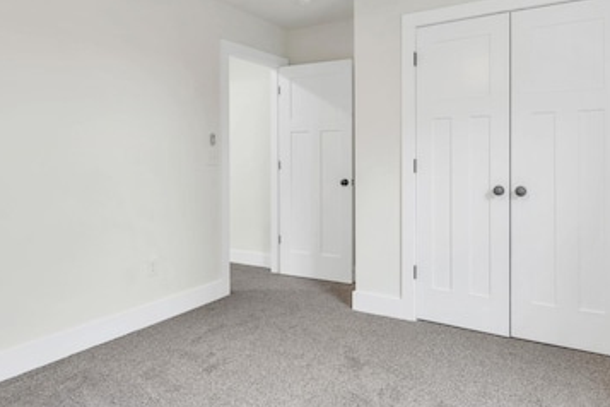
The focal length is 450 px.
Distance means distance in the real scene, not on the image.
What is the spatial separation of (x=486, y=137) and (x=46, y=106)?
2640 mm

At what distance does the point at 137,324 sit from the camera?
3105 millimetres

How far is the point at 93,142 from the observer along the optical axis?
2.80 m

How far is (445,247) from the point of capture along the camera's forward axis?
119 inches

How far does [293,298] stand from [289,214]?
97 centimetres

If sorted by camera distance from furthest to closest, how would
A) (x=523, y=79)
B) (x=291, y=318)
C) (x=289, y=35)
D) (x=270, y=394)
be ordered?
1. (x=289, y=35)
2. (x=291, y=318)
3. (x=523, y=79)
4. (x=270, y=394)

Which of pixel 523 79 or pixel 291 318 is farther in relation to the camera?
pixel 291 318

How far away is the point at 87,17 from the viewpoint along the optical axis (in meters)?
2.70

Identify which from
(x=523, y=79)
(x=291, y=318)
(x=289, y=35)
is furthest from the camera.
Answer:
(x=289, y=35)

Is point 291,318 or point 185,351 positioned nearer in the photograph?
point 185,351

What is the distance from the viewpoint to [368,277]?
3.38 meters

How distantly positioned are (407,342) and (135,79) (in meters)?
2.46

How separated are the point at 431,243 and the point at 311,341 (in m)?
1.04

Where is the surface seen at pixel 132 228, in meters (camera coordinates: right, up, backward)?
(-1.16, -0.15, -3.07)

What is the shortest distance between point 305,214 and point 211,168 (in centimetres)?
113

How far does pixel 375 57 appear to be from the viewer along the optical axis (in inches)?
126

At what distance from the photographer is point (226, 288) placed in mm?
3827

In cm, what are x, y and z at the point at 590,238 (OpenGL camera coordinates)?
(164, -19, -255)

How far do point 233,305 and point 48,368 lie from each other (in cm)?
133

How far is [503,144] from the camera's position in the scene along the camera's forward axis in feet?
9.02

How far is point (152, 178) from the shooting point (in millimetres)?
3184

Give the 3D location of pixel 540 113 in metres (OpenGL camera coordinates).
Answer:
(1.42, 0.55, -2.62)

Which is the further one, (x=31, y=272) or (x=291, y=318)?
(x=291, y=318)
